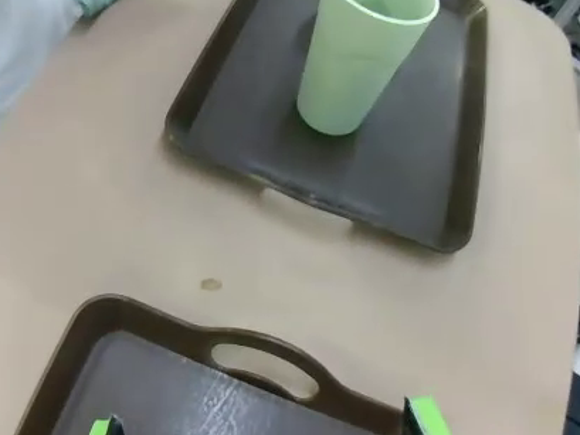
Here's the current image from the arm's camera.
I need to know which of pixel (153, 315) and pixel (281, 214) is farther from the camera. Return JSON.
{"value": "pixel (281, 214)"}
Compute the depth of pixel (489, 408) in camera coordinates. Answer in centimetres. Return JSON.
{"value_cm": 40.8}
From this vantage point, how far off is pixel (565, 126)? Answer in centimetres. Return JSON.
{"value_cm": 58.5}
How distant is pixel (7, 197) from pixel (281, 214)? Answer in centimetres. Return JSON.
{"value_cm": 23.6}
